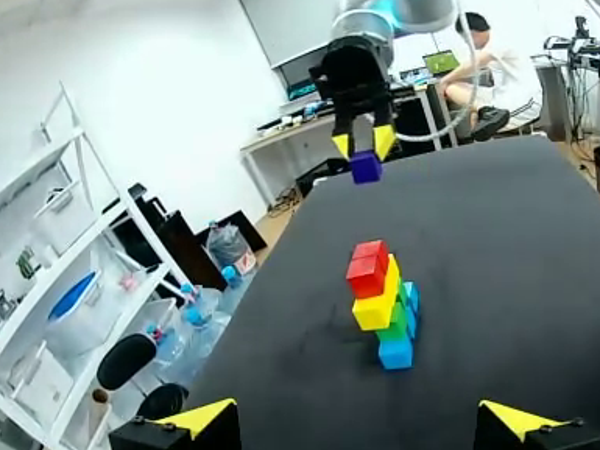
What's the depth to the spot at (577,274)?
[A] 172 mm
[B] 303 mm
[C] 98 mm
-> B
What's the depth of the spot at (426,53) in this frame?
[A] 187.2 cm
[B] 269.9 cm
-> B
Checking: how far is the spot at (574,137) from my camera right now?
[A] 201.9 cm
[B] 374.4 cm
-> A
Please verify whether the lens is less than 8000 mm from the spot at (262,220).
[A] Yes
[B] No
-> A
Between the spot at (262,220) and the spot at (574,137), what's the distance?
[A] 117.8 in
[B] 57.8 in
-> A
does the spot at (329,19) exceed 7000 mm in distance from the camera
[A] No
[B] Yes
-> A
